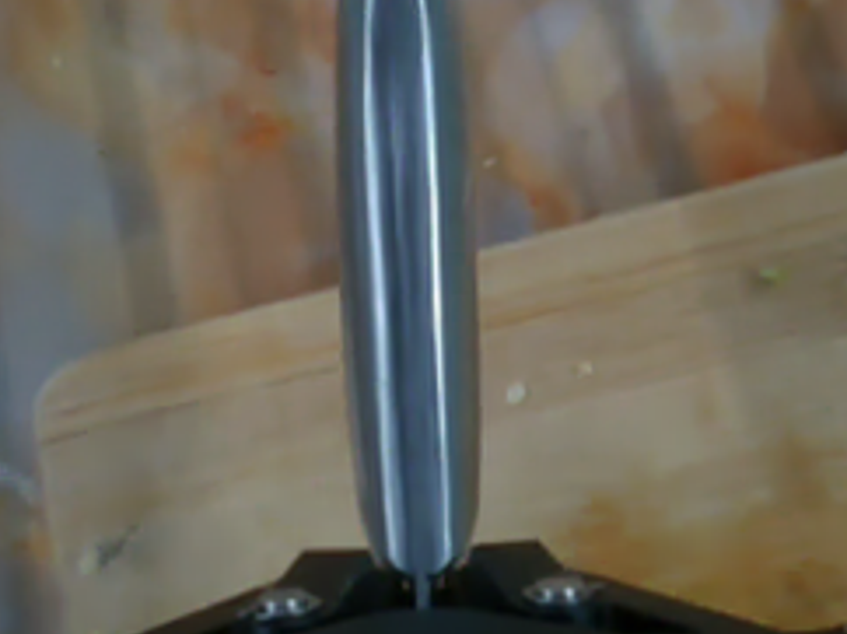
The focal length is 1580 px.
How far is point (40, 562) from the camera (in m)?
0.33
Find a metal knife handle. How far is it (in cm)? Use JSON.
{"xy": [404, 141], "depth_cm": 15.4}
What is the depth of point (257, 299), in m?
0.35
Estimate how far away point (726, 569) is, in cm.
30.3
